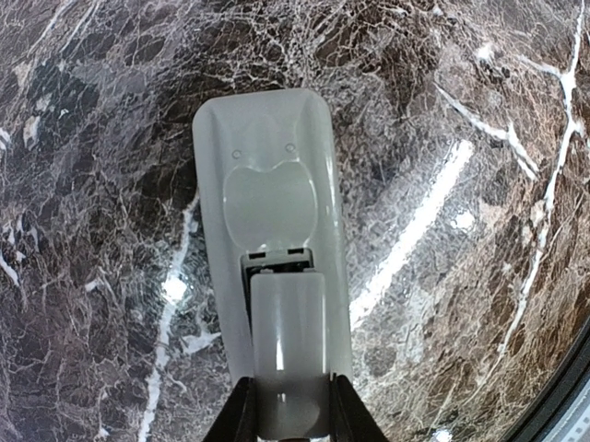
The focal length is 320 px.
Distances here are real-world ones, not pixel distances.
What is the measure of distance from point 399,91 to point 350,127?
0.092 ft

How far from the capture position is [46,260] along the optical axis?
0.402ft

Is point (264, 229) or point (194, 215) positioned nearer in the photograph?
point (264, 229)

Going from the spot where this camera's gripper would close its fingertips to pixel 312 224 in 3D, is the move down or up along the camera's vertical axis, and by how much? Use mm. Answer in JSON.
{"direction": "up", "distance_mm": 53}

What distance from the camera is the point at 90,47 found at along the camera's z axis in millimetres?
113

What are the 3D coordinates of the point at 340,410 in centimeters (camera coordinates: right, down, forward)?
(1.4, 4.9, 7.3)

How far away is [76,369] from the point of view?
12.9cm

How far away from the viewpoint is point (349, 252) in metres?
0.126

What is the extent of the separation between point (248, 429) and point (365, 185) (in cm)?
9.7

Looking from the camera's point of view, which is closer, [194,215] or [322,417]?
[322,417]

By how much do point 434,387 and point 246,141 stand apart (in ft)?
0.479

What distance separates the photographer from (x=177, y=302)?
0.414 feet

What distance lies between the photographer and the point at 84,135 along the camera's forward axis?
117 mm

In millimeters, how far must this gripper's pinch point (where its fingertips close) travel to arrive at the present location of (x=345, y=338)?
30

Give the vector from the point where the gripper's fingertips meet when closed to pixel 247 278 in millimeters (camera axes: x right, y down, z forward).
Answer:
(-16, -35, 11)

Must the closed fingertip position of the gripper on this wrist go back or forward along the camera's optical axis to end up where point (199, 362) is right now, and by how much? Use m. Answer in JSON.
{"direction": "forward", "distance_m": 0.037}

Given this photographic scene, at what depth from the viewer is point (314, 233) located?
10.4 centimetres

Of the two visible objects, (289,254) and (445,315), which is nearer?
(289,254)

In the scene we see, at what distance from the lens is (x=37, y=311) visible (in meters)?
0.125

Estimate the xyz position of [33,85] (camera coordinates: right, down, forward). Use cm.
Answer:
(-12.8, -6.9, 11.3)

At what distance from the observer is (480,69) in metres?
0.119

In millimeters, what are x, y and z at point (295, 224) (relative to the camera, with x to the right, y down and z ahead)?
(3, 1, 103)

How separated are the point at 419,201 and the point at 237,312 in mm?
85
